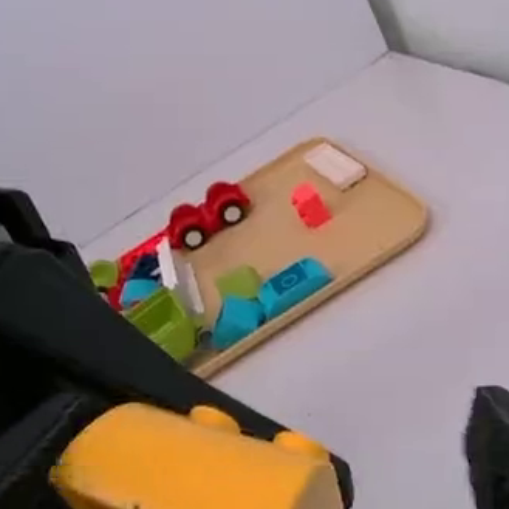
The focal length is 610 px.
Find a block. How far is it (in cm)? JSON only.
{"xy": [192, 480], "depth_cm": 7.7}
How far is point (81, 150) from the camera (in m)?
0.77
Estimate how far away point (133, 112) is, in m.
0.78
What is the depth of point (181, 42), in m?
0.77
